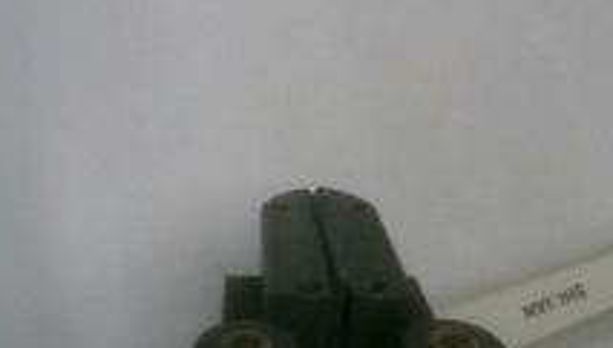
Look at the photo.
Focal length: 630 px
1. i need the depth for the surface at (24, 266)
Tell me briefly.
Estimated at 0.105 m.
2. How far away does the surface at (329, 260) sit from the point where this was shot? Tell me briefly.
Roughly 0.080 m from the viewpoint.
3. Give the depth of the surface at (450, 113) relative to the camera. Tell me briefly.
About 0.135 m.
4. Distance of the surface at (594, 133) from the lens? Tell me briefly.
0.141 m, roughly.
5. Estimate the distance between the camera and the surface at (312, 266). Tell me briefly.
0.079 m from the camera.
6. The surface at (223, 222) — depth? Answer in a sentence.
That's 0.116 m.
7. What's the depth to the surface at (499, 44)? Tell me briefly.
Depth: 0.146 m.
